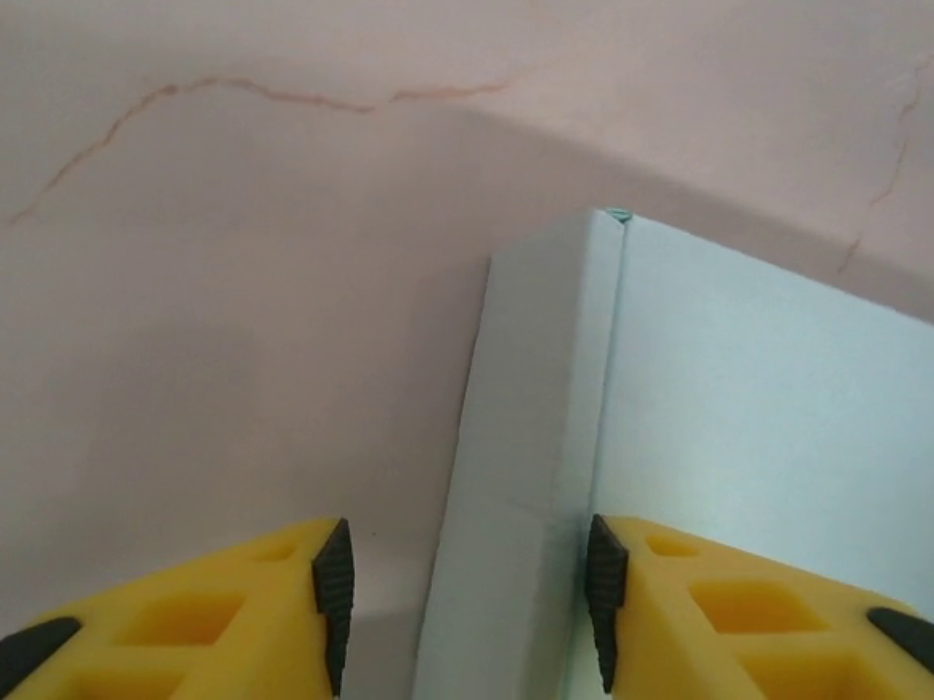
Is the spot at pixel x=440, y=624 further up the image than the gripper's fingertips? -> nope
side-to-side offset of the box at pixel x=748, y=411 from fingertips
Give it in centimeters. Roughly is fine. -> 5 right
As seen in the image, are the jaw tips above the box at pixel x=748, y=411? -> nope
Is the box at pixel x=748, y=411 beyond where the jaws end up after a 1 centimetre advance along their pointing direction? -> yep
